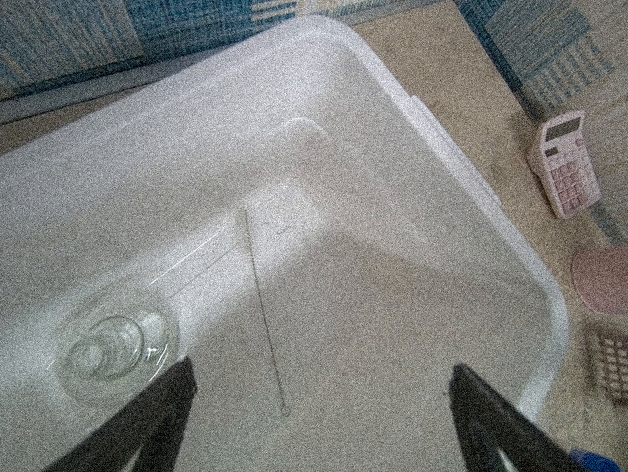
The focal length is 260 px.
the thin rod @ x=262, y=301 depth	10.8 inches.
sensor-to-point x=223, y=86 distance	5.6 inches.
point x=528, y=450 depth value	2.5 inches.
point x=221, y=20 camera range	12.9 inches.
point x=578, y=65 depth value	16.0 inches.
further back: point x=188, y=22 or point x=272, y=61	Point x=188, y=22.
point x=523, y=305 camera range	6.3 inches.
